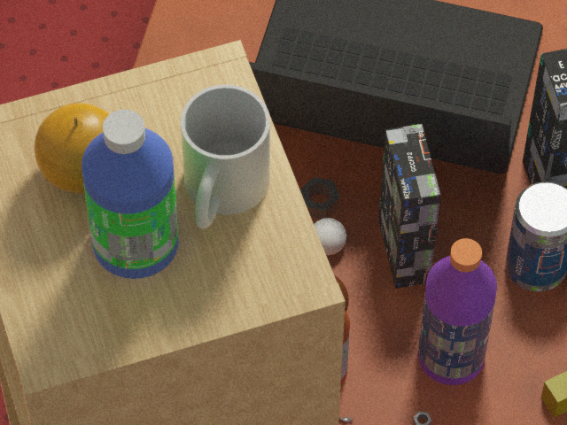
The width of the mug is 0.07 metres.
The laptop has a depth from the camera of 2.52 metres.
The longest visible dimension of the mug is 0.10 metres.
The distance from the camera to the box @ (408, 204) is 2.24 metres.
